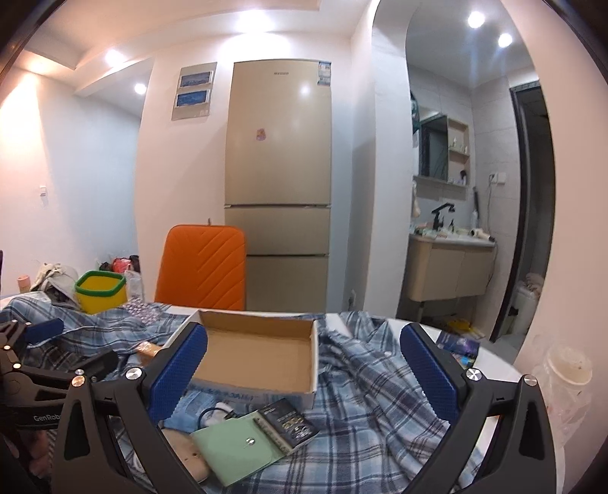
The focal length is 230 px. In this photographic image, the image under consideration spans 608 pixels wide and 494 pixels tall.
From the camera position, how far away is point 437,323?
174.4cm

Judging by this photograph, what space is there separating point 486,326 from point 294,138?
78.51 inches

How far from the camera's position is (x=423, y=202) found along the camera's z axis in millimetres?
1617

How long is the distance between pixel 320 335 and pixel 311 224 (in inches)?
29.71

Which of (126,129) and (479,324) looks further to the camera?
(126,129)

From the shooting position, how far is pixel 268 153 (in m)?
1.01

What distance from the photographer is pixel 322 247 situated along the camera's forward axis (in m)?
1.15

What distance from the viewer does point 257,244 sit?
3.657 ft

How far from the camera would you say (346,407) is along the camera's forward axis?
0.26 metres

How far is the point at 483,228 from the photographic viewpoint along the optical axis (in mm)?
1547

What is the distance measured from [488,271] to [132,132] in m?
4.44

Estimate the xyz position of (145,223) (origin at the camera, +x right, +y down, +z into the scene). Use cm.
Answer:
(-124.2, -25.6, 151.3)

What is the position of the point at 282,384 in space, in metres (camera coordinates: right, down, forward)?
(-0.032, 0.189, 0.306)

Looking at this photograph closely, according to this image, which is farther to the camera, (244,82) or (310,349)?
(244,82)

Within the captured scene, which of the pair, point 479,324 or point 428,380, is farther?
point 479,324

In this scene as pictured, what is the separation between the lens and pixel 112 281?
0.43m

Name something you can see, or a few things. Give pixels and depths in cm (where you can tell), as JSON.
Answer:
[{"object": "small black box", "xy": [287, 424], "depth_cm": 21.0}, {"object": "fridge", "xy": [279, 182], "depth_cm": 105.2}, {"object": "green pouch", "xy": [239, 448], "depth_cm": 17.7}, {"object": "bagged cup", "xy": [566, 384]}]

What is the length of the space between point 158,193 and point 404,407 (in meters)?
1.86
